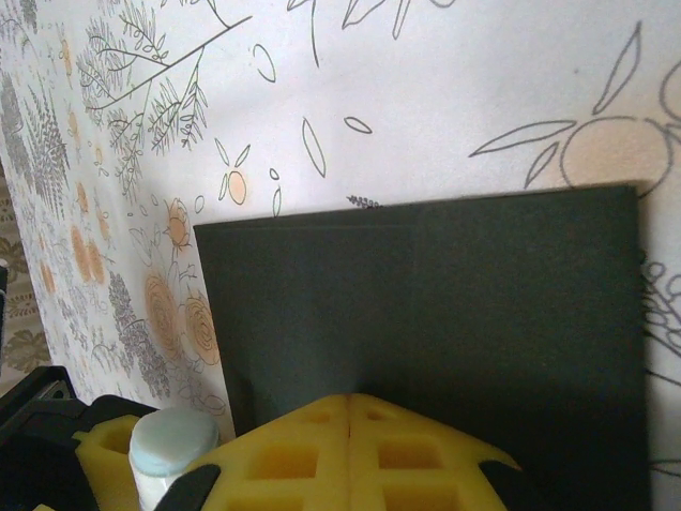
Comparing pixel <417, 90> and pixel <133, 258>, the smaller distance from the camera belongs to pixel <417, 90>.
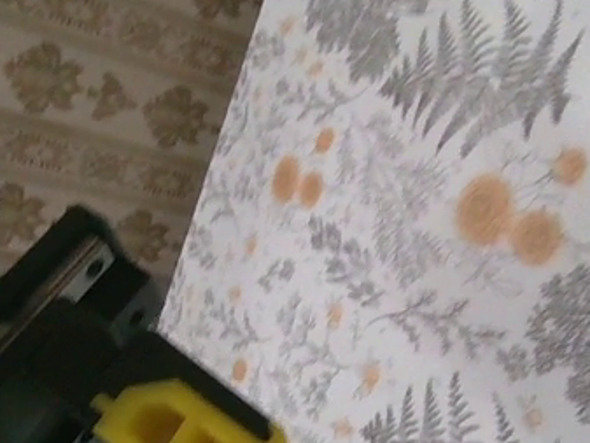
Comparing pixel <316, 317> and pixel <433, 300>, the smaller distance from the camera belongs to pixel <433, 300>.
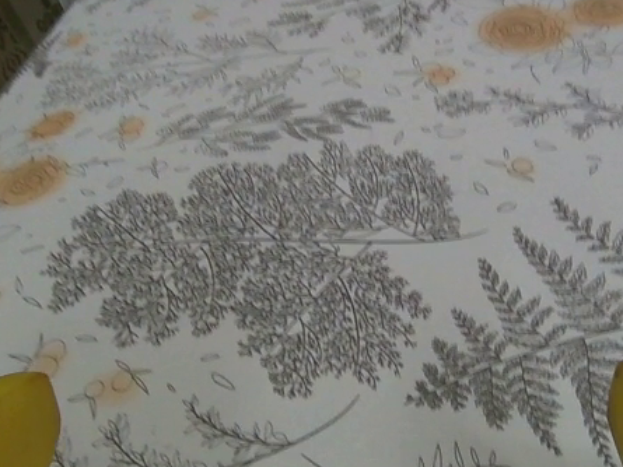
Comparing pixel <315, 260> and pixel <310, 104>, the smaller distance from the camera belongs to pixel <315, 260>.
